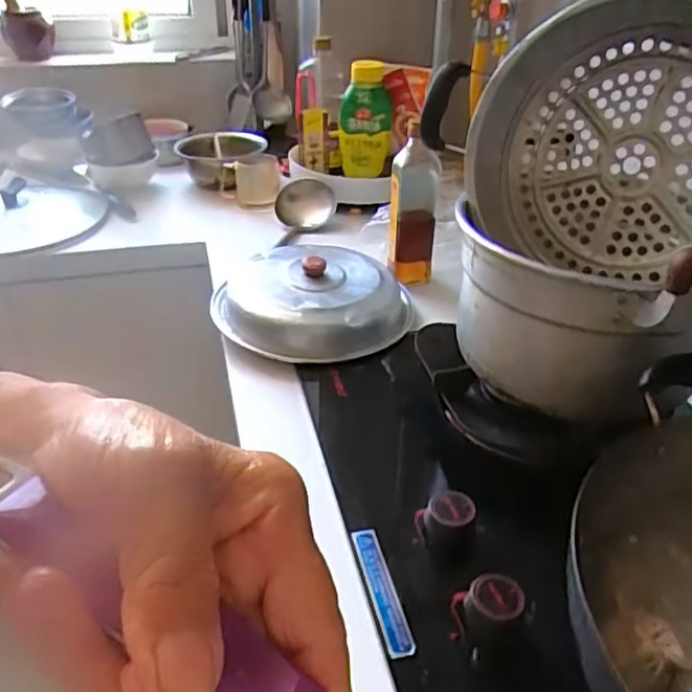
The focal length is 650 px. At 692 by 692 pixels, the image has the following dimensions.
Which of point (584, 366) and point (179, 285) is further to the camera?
point (179, 285)

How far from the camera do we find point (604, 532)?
18.05 inches

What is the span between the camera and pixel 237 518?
195 mm

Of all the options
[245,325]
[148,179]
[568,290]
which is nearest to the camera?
[568,290]

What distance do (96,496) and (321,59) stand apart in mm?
1175

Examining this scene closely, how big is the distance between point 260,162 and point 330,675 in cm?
116.7

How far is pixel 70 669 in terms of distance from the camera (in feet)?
0.59

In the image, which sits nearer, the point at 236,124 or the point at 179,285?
the point at 179,285

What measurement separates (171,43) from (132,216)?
0.59 m

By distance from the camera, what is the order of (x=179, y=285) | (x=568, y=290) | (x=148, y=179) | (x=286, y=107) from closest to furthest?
(x=568, y=290)
(x=179, y=285)
(x=148, y=179)
(x=286, y=107)

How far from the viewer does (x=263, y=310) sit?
2.755 ft

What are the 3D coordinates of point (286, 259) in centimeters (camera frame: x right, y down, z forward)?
(-8.5, -12.4, 92.7)

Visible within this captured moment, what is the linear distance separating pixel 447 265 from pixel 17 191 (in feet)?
2.60

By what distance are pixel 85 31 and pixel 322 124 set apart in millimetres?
718

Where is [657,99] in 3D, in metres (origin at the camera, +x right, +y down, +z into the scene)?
(0.301, -0.238, 0.629)

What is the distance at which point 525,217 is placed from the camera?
0.72m

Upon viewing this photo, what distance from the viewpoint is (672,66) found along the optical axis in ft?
2.06

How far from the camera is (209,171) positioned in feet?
4.27

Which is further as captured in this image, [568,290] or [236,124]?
[236,124]

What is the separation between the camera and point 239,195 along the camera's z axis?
1.31m

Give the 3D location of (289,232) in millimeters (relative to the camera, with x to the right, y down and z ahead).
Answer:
(-100, -201, 1155)

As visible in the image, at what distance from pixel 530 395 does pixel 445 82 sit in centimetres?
31.2

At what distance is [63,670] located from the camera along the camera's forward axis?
0.587 ft
